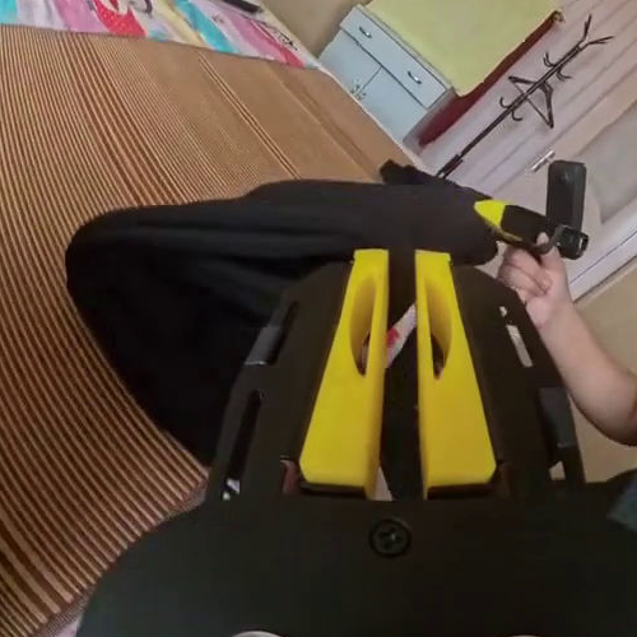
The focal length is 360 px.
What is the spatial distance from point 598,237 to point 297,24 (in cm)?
266.5

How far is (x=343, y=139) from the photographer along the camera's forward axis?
3.307 ft

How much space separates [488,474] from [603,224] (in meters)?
2.924

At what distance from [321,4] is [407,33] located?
2.046ft

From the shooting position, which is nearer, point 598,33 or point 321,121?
point 321,121

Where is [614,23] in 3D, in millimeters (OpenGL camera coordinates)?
(1954, 2025, -1312)

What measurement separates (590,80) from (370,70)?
5.257 feet

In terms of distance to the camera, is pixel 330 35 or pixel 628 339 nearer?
pixel 628 339

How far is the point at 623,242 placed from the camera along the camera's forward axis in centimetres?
197.9

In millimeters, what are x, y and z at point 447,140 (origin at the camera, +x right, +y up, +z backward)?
(944, 1345, -2366)

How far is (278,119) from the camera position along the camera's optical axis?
85.5 cm

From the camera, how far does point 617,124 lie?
64.94 inches

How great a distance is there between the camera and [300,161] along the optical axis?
803 mm

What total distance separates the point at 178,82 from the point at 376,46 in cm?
190.0

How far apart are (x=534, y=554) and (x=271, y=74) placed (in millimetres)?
1251

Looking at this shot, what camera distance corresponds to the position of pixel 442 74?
6.113 ft

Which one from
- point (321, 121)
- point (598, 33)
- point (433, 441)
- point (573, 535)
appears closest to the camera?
point (573, 535)

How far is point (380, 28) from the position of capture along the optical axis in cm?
186.1

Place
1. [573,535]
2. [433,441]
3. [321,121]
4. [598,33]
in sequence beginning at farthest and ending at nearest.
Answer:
[598,33] > [321,121] > [433,441] > [573,535]

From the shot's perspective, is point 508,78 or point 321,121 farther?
point 508,78

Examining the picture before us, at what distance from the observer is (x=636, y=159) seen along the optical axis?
5.515 feet

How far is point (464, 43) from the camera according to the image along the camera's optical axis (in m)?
1.733

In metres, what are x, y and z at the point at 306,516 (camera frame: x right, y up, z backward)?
(-0.003, -0.033, -0.057)
